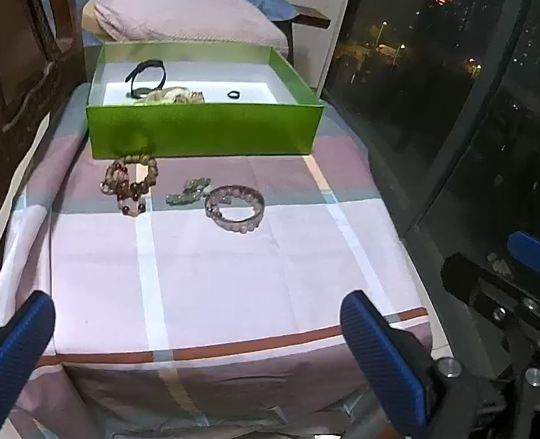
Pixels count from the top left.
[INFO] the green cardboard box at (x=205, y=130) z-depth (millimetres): 383
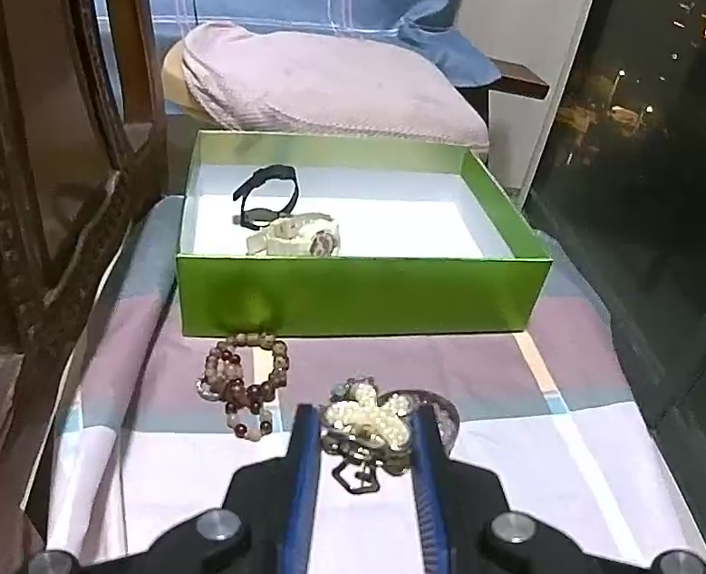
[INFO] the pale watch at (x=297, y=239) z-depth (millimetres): 449
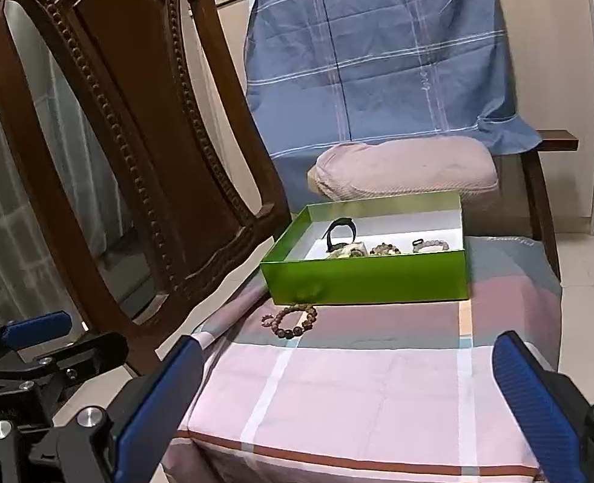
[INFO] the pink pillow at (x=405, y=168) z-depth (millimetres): 712
